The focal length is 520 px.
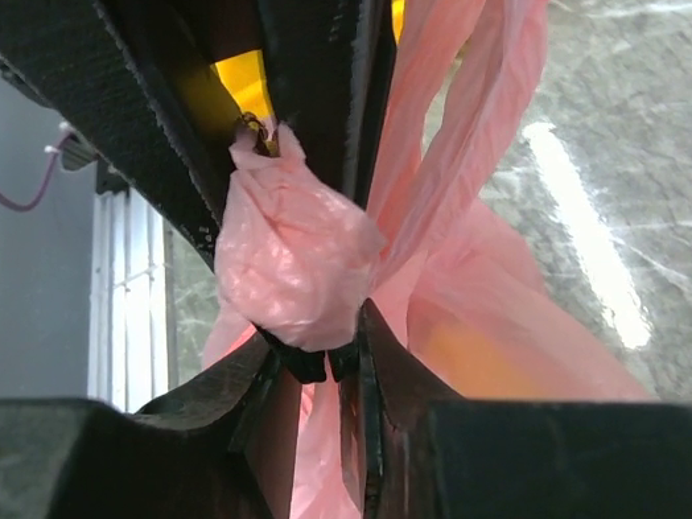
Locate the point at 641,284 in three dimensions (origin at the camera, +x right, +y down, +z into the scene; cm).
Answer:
(16.3, 1.4, 28.5)

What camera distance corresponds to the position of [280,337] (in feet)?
0.272

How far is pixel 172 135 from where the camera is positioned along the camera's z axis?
74mm

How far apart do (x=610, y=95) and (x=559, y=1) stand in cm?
9.0

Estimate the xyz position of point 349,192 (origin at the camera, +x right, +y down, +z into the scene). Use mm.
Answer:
(1, -11, 85)

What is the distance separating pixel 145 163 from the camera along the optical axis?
0.251ft

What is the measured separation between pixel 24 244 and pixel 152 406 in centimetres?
59.6

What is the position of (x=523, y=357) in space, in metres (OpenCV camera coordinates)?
(0.098, 0.054, 0.288)

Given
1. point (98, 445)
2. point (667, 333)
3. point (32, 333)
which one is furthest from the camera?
point (32, 333)

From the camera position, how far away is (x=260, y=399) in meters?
0.081

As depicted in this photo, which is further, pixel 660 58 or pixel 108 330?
pixel 108 330

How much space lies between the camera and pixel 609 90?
32.7 cm

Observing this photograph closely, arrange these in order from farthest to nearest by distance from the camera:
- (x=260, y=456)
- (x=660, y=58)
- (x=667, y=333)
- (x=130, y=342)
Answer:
(x=130, y=342), (x=660, y=58), (x=667, y=333), (x=260, y=456)

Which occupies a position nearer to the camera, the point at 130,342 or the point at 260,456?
the point at 260,456

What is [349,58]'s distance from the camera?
2.78 inches

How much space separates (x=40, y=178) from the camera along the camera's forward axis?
59.9cm

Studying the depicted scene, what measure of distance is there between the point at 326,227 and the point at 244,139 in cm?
2.2

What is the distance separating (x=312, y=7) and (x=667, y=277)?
0.928 ft

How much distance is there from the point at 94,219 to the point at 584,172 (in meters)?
0.455

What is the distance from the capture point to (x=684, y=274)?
277 mm

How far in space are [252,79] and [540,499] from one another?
0.394 m

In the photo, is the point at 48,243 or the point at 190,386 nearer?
the point at 190,386

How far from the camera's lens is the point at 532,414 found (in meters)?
0.034
